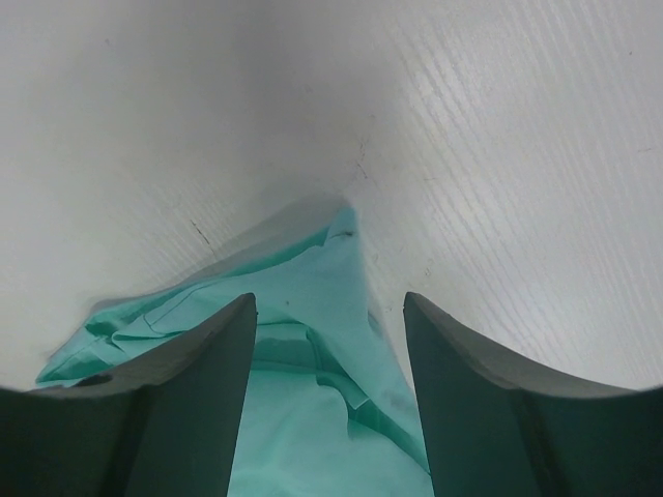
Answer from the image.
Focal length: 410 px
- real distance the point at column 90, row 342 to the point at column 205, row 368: 175 mm
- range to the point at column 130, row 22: 159 mm
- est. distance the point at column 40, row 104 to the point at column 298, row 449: 214 mm
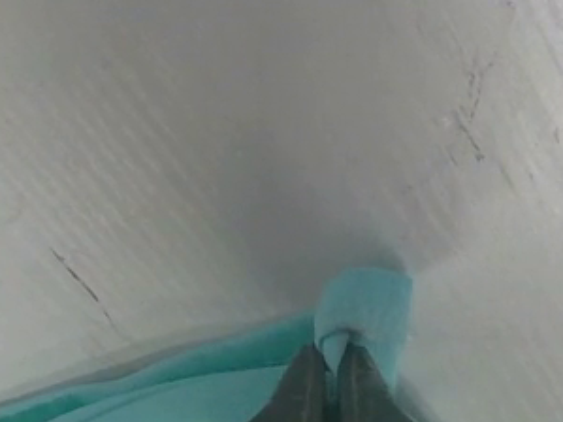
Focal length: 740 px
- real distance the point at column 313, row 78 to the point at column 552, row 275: 61 mm
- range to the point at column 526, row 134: 128 mm
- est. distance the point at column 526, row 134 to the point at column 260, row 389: 79 mm
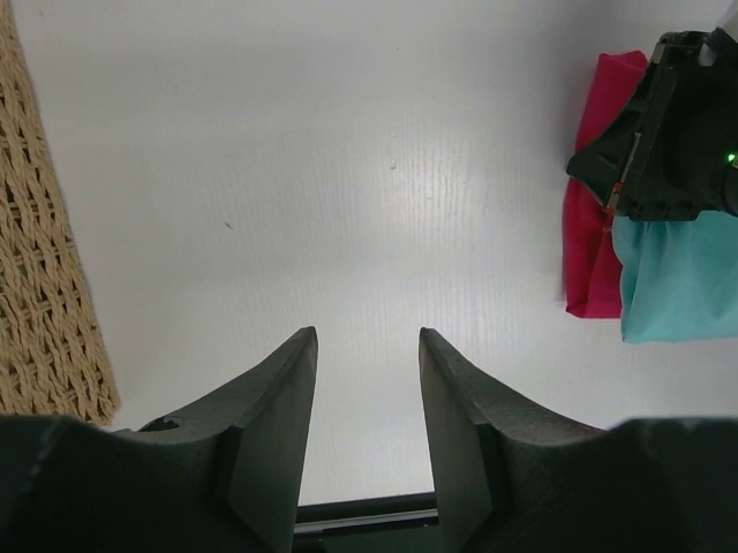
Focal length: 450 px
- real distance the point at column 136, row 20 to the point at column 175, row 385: 280 mm
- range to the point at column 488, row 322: 385 mm
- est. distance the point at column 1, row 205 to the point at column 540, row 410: 337 mm
